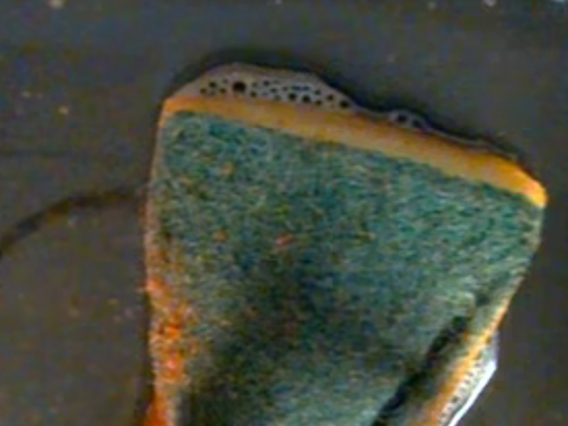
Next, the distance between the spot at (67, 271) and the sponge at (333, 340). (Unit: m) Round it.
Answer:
about 0.06 metres
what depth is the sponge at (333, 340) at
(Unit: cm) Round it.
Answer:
about 9 centimetres
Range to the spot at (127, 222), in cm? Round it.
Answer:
about 12 centimetres
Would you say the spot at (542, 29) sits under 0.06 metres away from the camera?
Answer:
no
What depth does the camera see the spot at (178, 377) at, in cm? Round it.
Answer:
about 9 centimetres
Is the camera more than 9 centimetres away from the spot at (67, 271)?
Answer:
yes
